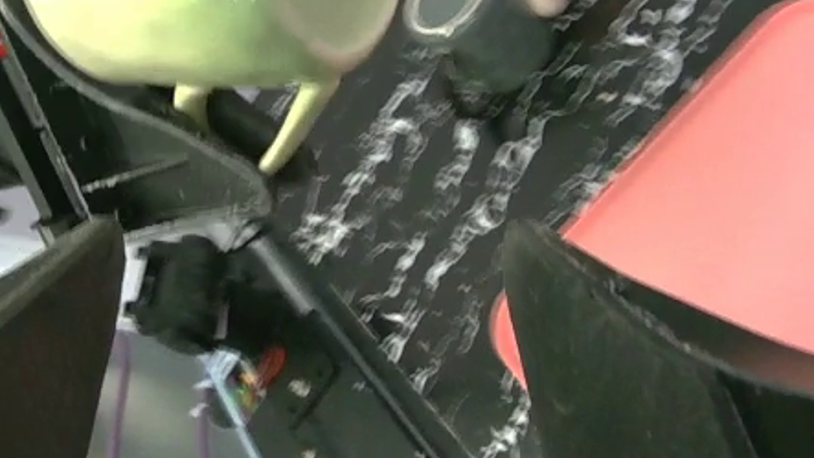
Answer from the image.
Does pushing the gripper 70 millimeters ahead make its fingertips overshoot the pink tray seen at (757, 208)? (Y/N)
N.
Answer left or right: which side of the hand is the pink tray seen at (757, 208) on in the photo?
Right.
